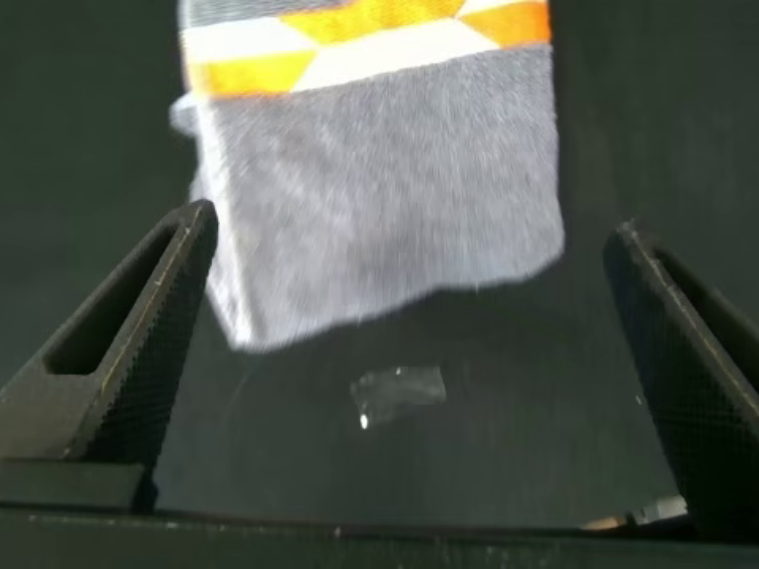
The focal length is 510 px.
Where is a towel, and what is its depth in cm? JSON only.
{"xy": [364, 111], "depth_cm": 28.5}
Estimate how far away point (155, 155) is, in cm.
30.7
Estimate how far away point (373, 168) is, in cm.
29.2
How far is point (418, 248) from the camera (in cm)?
30.9
